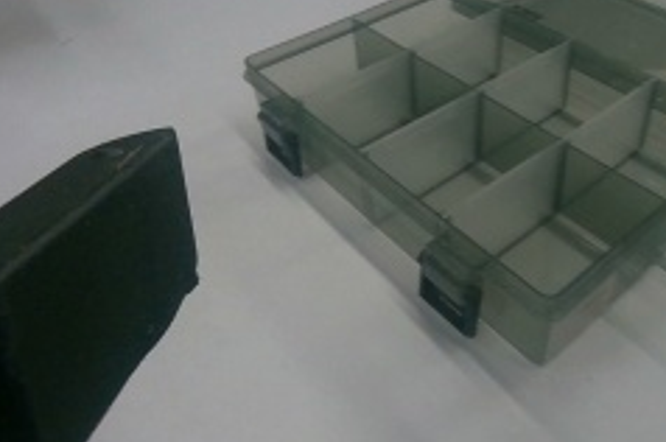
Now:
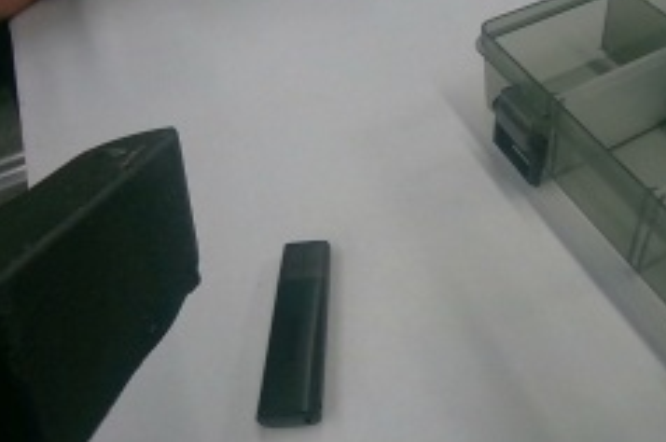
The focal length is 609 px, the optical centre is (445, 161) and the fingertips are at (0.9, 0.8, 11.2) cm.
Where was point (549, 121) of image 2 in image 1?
[296, 120]
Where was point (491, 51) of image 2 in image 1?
[255, 79]
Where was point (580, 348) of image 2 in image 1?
[328, 282]
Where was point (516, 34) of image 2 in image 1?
[276, 66]
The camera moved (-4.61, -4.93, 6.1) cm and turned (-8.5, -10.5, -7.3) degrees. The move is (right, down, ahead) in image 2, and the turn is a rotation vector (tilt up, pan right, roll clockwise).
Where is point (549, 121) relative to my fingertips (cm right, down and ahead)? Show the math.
Match in image 1: (296, 120)
Lens distortion: small
Without the rotation = (296, 120) rotated by (8.5, 10.5, 7.3) degrees = (420, 18)
Disparity in x = 420 - 549 = -129 px
Pixels from centre = 420 - 445 = -25 px
Depth = (focal length * move right - pixels from centre * move ahead) / disparity = (609 * (-4.61) - (-25) * 6.1) / (-129) = (-2807.49 - (-152.5)) / (-129) = -2654.99 / (-129) = 20.6 cm
Right of the camera = (x - centre x) * depth / focal length = (549 - 445) * 20.6 / 609 = 3.5 cm
Down from the camera = (y - centre y) * depth / focal length = (121 - 161) * 20.6 / 609 = -1.4 cm
Offset = (right, down, depth) - fingertips = (3.5, -1.4, 20.6) - (0.9, 0.8, 11.2) = (2.6, -2.2, 9.4) cm
Between the fingers? no
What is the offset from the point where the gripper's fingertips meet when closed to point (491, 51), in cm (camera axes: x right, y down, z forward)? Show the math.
Match in image 1: (255, 79)
Lens distortion: small
Without the rotation = (255, 79) rotated by (8.5, 10.5, 7.3) degrees = (385, -27)
Disparity in x = 385 - 491 = -106 px
Pixels from centre = 385 - 445 = -60 px
Depth = (focal length * move right - pixels from centre * move ahead) / disparity = (609 * (-4.61) - (-60) * 6.1) / (-106) = (-2807.49 - (-366)) / (-106) = -2441.49 / (-106) = 23.0 cm
Right of the camera = (x - centre x) * depth / focal length = (491 - 445) * 23.0 / 609 = 1.7 cm
Down from the camera = (y - centre y) * depth / focal length = (51 - 161) * 23.0 / 609 = -4.2 cm
Offset = (right, down, depth) - fingertips = (1.7, -4.2, 23.0) - (0.9, 0.8, 11.2) = (0.8, -5.0, 11.8) cm
Between the fingers? no
